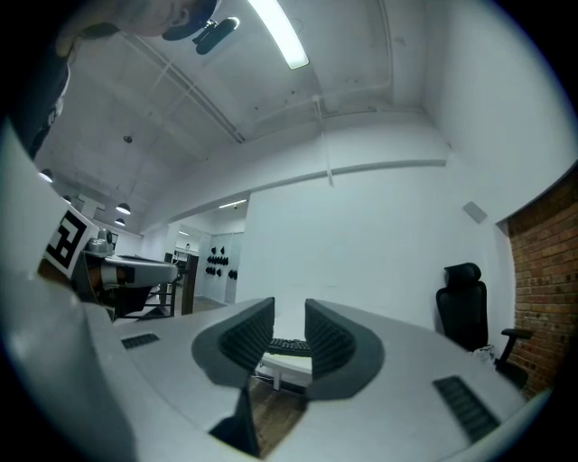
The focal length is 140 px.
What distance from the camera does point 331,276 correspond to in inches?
41.46

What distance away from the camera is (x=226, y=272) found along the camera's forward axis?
4167 mm

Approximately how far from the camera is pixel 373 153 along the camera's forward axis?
1.172 m

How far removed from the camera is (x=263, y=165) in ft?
5.962

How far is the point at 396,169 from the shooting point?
3.546ft

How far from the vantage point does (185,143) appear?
8.070 feet

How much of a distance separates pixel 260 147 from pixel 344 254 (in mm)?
2079

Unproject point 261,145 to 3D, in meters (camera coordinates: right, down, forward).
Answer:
(-0.481, -1.435, 2.028)

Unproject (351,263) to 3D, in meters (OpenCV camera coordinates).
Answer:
(0.493, 0.254, 1.023)

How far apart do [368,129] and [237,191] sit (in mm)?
1931

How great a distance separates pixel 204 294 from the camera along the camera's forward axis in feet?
14.213

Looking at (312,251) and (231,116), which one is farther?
(231,116)

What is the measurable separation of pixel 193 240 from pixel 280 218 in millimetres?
4923

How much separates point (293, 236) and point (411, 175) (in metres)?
1.325

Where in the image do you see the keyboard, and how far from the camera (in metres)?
[290, 345], 0.553 metres

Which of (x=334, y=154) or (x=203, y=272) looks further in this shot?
(x=203, y=272)

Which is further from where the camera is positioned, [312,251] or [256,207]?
[256,207]

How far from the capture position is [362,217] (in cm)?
109.8
